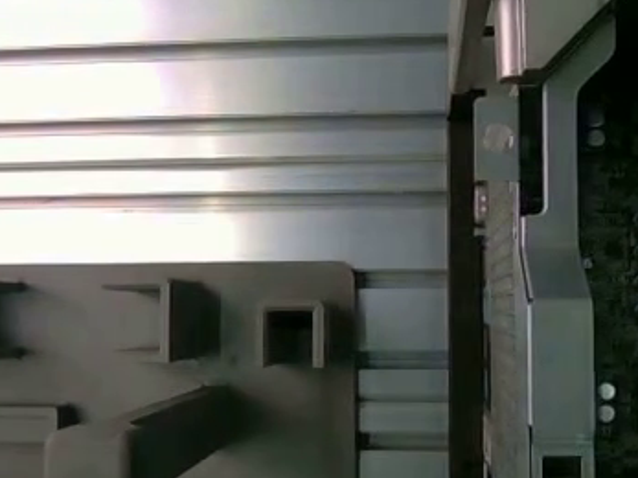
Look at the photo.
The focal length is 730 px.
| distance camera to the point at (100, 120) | 0.388 m |
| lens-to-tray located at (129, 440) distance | 0.224 m |
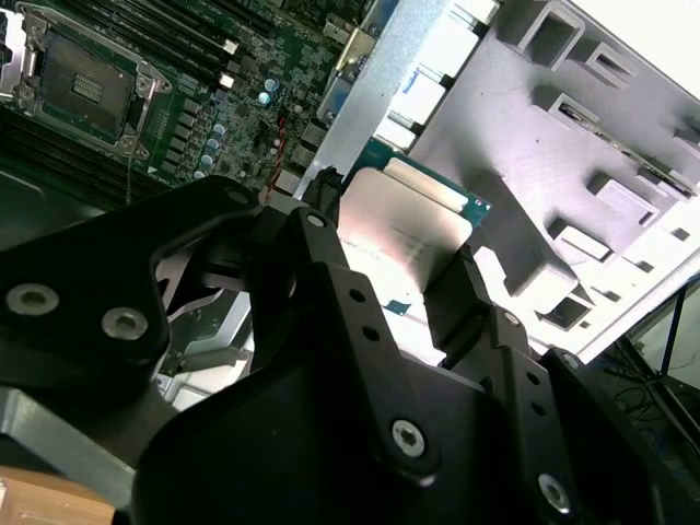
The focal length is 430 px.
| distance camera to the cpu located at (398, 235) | 0.143 m |
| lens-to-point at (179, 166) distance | 0.327 m |
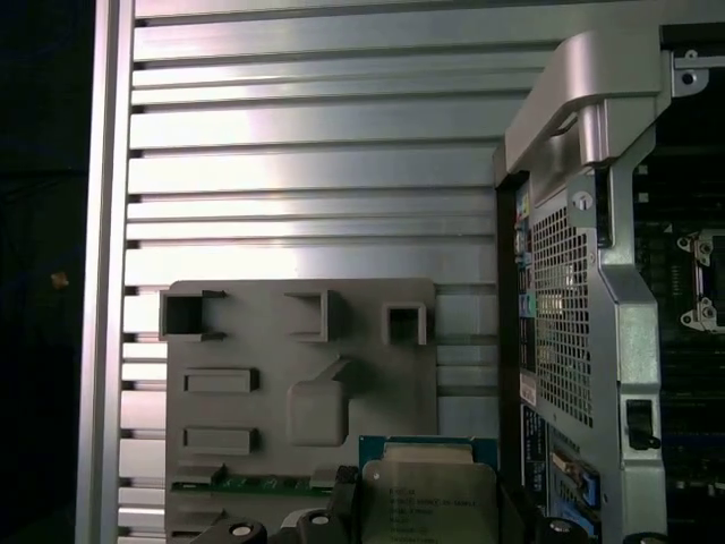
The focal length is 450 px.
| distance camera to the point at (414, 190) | 0.362 m |
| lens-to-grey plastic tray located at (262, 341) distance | 0.358 m |
